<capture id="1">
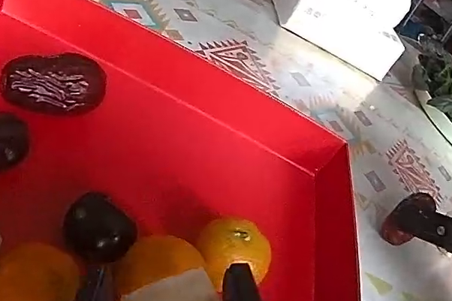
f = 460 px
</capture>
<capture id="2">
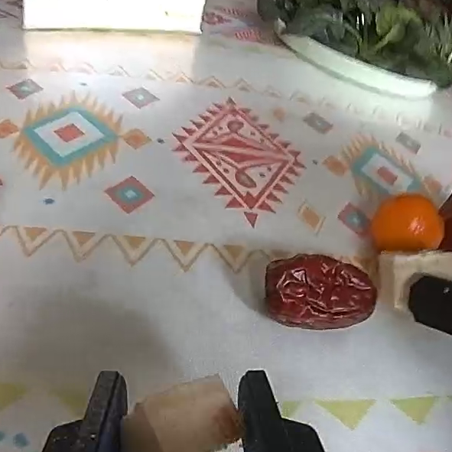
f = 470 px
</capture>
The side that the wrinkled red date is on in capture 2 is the right.
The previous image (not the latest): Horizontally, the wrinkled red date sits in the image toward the left.
